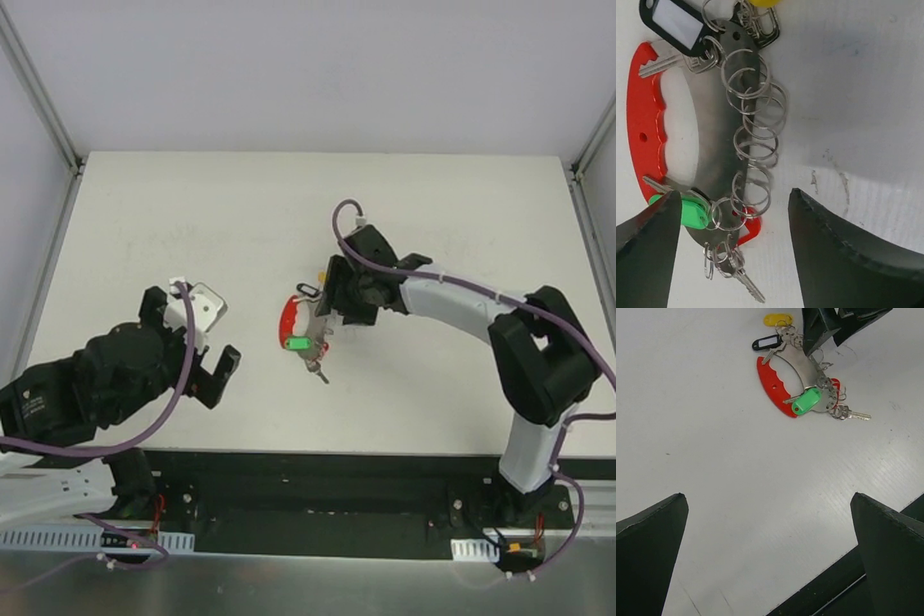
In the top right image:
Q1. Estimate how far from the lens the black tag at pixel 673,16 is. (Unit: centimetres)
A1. Approximately 15.9 cm.

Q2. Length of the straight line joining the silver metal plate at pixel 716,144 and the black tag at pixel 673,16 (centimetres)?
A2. roughly 7.4 cm

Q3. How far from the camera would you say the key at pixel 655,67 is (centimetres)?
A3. Depth: 17.6 cm.

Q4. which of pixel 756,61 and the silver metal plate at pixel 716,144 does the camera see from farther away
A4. The silver metal plate at pixel 716,144 is deeper.

